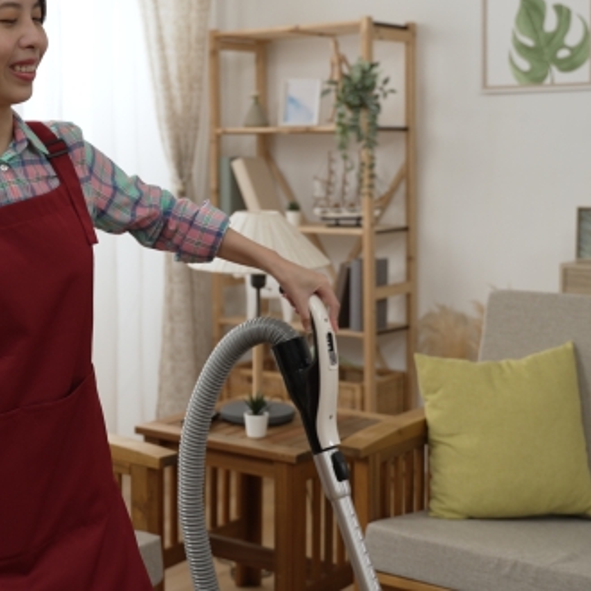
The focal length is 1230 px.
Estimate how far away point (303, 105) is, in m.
4.738
